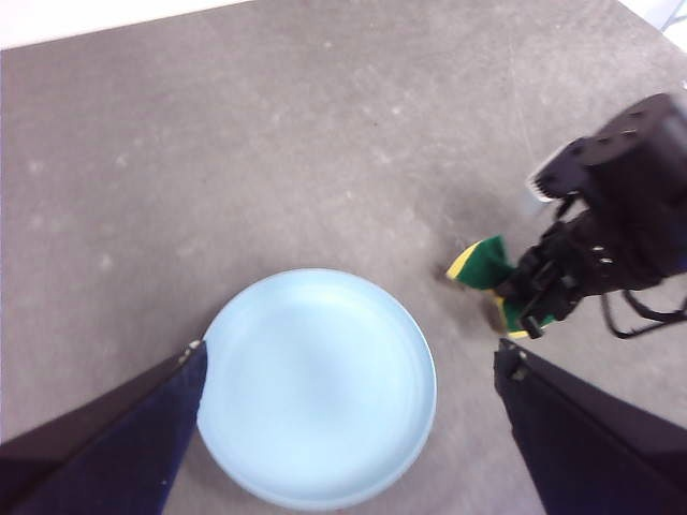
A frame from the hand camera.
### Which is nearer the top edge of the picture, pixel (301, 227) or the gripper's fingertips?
Pixel (301, 227)

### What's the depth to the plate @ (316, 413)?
Approx. 411 mm

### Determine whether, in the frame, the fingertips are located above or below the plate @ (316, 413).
Above

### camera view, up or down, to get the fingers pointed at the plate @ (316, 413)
Down

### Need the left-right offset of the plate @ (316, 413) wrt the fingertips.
Left: 30 mm

